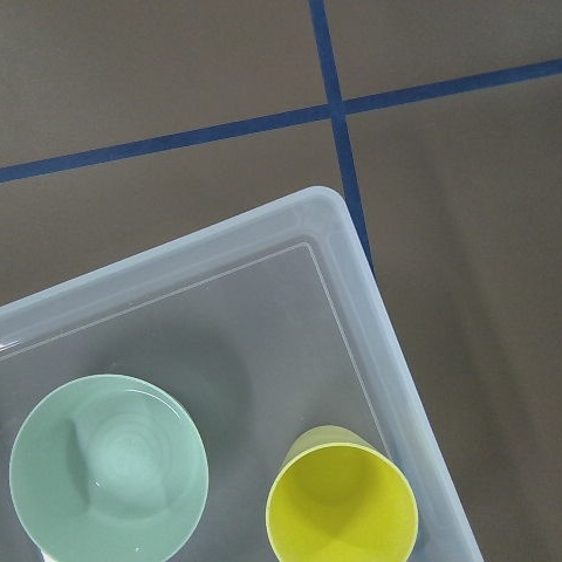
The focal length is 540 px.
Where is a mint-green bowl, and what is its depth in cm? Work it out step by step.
Position in the image: (110, 465)
Endpoints: (9, 468), (207, 468)
Size in the image = 207 - 9 = 198 px
Physical size ≈ 12.1 cm
Distance from the camera = focal length × physical size / size in the image = 540 × 12.1 / 198 = 33.0 cm
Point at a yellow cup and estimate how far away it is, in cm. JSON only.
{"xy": [341, 507], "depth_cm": 34.1}
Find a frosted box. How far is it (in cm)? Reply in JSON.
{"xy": [234, 305], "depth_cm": 36.6}
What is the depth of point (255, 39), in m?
0.372
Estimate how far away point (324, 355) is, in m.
0.362
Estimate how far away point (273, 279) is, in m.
0.365
